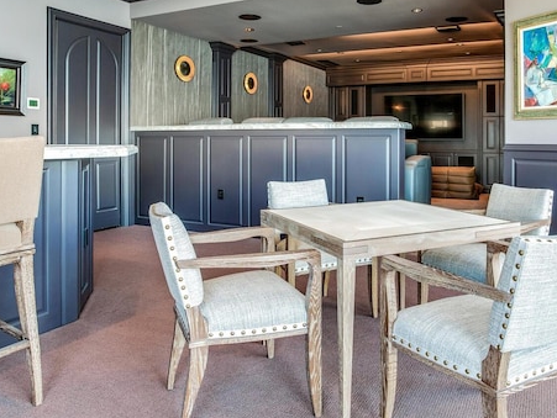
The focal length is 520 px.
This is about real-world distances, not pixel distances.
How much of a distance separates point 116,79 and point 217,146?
1528mm

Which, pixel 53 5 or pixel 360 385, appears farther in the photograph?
pixel 53 5

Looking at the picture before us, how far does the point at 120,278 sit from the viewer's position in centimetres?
388

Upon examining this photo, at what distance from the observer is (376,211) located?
2.54 metres

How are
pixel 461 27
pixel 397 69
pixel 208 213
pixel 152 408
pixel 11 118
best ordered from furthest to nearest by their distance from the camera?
pixel 397 69, pixel 461 27, pixel 208 213, pixel 11 118, pixel 152 408

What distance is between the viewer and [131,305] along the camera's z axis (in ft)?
10.6

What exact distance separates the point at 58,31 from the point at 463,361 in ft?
17.3

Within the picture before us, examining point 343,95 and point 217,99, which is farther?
point 343,95

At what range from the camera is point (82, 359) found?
2.42 m

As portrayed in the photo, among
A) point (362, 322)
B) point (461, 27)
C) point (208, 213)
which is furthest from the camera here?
point (461, 27)

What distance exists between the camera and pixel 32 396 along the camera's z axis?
1.98 m

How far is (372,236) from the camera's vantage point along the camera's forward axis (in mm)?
1867

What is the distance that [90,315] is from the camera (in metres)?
3.04

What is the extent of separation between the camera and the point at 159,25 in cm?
650

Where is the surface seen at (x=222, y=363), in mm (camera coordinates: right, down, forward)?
(-257, 711, 2396)

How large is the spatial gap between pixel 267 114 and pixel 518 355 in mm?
7950

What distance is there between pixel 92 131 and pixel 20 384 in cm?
410

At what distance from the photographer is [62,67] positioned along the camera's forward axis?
5.39m

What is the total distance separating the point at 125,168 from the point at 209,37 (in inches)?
91.3

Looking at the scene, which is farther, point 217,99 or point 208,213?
point 217,99

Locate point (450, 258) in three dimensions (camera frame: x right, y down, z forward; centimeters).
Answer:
(88, 25, 266)

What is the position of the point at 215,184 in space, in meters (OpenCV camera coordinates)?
(-0.71, -0.28, 5.80)

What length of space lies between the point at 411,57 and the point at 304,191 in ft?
27.3
